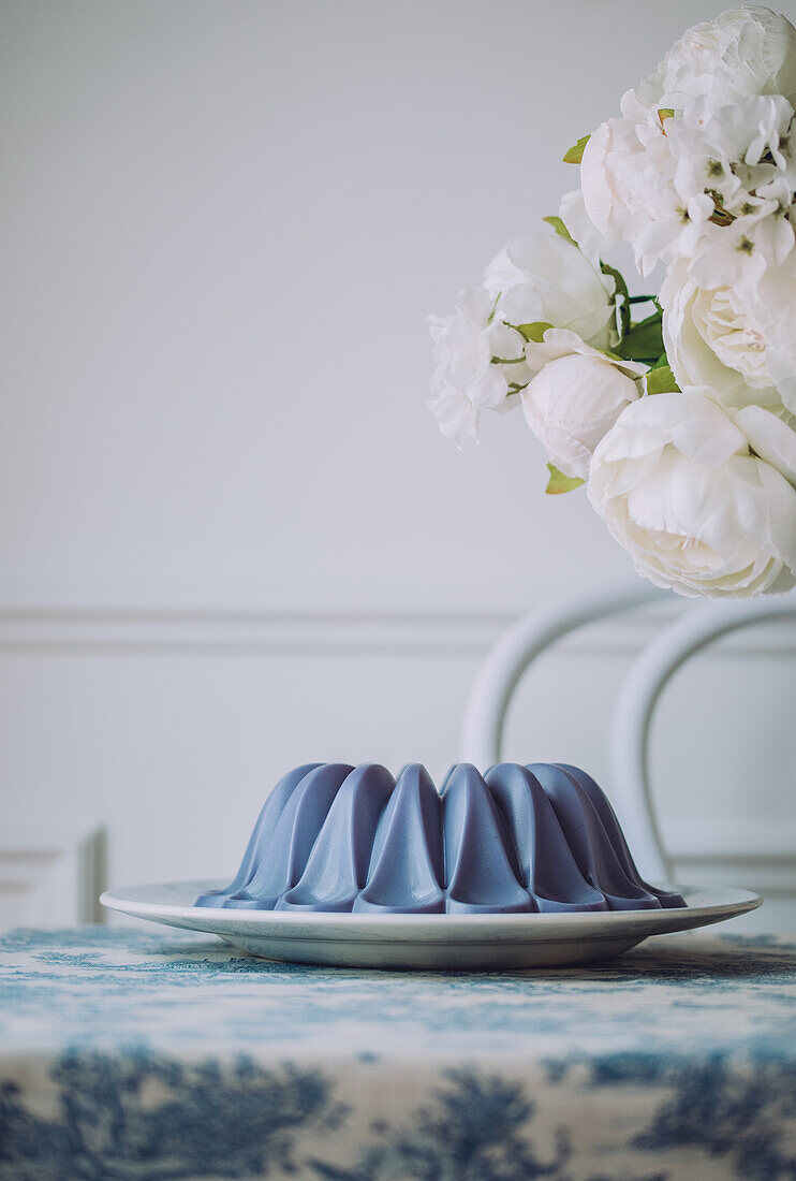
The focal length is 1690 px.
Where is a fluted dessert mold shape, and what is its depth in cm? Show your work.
Position in the image: (437, 845)
Opposite edges: (249, 845), (680, 898)
Span in pixels = √((680 − 249)² + (898 − 845)²) = 434 px
Actual span ≈ 20.2 cm
Distance from the camera = focal length × actual span ÷ span in pixels = 1690 × 20.2 ÷ 434 = 78.7 cm
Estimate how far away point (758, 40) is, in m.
0.698
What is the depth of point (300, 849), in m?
0.800
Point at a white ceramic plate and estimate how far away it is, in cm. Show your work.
Position in the image: (426, 929)
Opposite edges: (100, 900), (751, 909)
Span in pixels = √((751 − 100)² + (909 − 900)²) = 651 px
Actual span ≈ 28.5 cm
Distance from the camera = focal length × actual span ÷ span in pixels = 1690 × 28.5 ÷ 651 = 74.0 cm
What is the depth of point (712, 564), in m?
0.684
